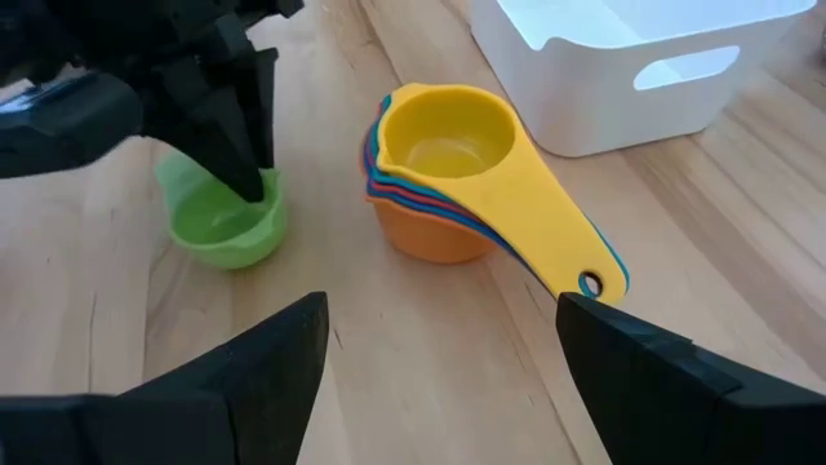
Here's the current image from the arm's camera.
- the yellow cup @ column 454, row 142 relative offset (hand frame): Right 1.3 centimeters, then up 2.5 centimeters, then forward 12.4 centimeters.
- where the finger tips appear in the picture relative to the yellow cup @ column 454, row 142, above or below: Below.
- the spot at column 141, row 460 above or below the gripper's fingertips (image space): Below.
